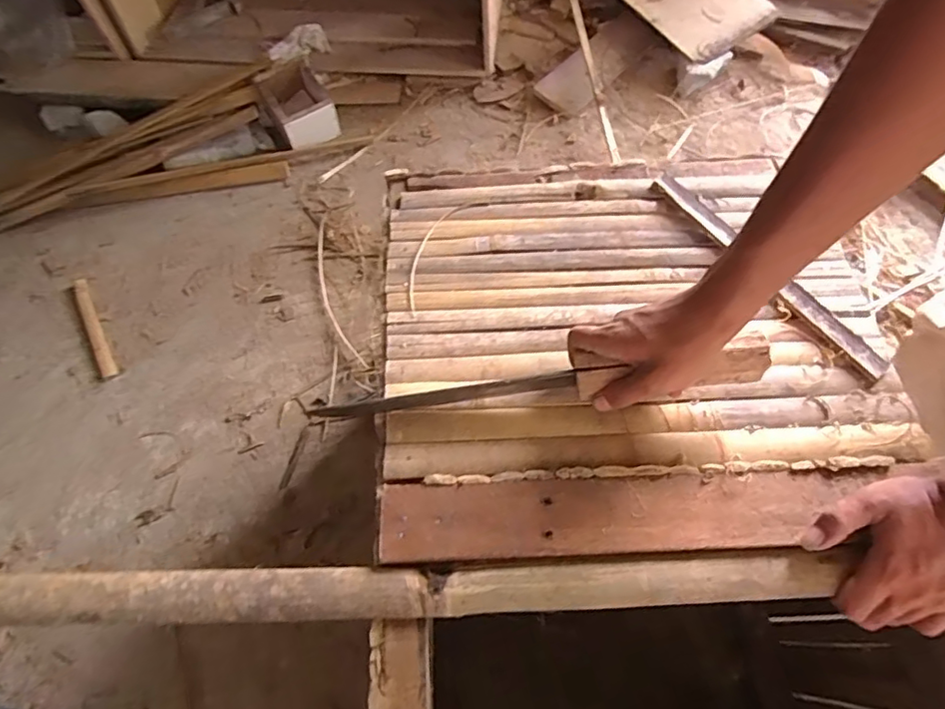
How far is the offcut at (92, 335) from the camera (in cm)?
110.3
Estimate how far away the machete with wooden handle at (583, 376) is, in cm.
48.2
